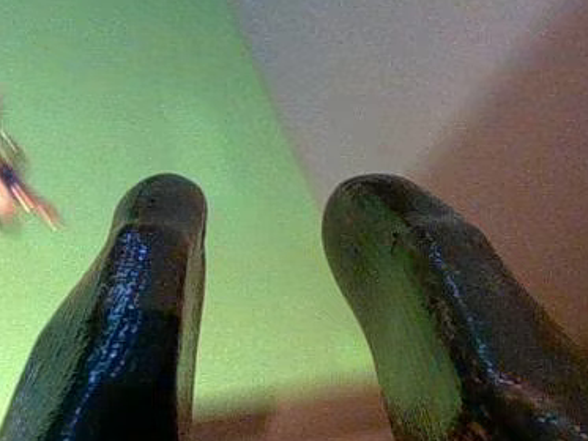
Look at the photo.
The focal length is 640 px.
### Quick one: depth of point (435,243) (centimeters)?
7.5 cm

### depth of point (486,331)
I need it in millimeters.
65 mm

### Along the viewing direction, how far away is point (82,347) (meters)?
0.061 m

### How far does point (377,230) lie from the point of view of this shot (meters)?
0.086 m

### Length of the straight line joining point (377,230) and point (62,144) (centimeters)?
28.1 cm

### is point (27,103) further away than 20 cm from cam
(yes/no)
Yes

